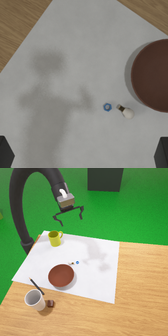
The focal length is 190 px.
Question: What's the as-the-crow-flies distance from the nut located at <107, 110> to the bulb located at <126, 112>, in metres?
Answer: 0.04 metres

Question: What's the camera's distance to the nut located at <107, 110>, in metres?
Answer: 0.40 metres

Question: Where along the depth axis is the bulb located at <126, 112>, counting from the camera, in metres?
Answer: 0.39 metres

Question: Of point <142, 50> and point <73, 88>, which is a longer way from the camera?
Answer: point <73, 88>

